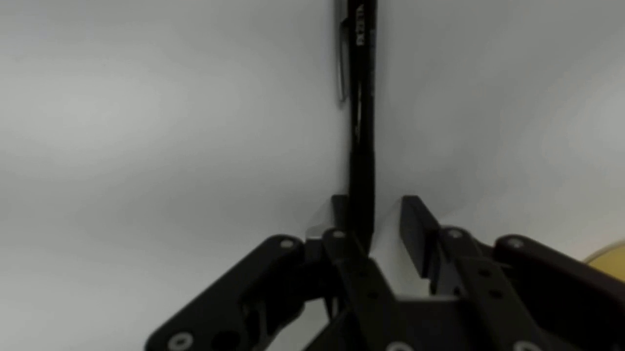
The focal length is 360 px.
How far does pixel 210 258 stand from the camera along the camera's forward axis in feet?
0.59

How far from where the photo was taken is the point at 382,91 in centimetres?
15.0

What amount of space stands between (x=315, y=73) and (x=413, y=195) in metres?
0.07

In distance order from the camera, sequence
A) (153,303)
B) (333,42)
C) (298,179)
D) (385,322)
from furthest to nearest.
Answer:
(153,303) > (298,179) > (333,42) > (385,322)

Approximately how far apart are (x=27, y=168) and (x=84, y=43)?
65 mm

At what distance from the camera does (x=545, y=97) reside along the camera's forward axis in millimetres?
152

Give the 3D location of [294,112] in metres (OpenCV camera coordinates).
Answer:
(-0.009, -0.028, 0.152)

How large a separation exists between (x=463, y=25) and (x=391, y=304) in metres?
0.11

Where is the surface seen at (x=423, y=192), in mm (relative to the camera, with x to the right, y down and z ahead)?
(51, 7, 169)

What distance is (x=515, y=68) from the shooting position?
0.15 meters

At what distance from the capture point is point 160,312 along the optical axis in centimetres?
19.4

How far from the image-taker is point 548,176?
166 mm

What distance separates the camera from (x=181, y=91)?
148mm

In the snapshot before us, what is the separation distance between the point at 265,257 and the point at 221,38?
87mm

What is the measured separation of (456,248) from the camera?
0.12 meters

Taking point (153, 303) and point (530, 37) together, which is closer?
point (530, 37)

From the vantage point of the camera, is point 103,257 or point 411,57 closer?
point 411,57

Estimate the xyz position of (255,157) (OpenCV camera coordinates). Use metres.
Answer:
(-0.027, -0.009, 0.160)

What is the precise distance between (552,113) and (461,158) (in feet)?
0.14

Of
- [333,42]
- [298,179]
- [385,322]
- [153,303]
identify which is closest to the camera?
[385,322]

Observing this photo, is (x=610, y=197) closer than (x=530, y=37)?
No

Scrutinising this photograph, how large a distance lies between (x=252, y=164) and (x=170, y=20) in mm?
65

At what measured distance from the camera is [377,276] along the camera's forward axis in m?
0.10
